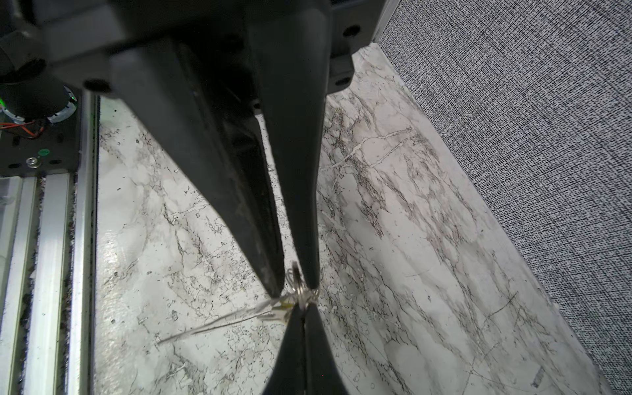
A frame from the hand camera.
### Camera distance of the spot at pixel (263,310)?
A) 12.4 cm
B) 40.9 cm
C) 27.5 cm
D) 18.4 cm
C

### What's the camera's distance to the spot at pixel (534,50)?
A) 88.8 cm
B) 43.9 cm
B

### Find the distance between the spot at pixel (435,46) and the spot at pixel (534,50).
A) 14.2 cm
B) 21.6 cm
B

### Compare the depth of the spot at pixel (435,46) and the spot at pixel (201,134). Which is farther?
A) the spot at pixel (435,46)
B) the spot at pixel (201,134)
A

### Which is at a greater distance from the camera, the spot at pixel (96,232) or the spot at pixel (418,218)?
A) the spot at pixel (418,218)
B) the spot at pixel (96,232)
A

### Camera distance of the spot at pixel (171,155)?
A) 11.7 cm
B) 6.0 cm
B

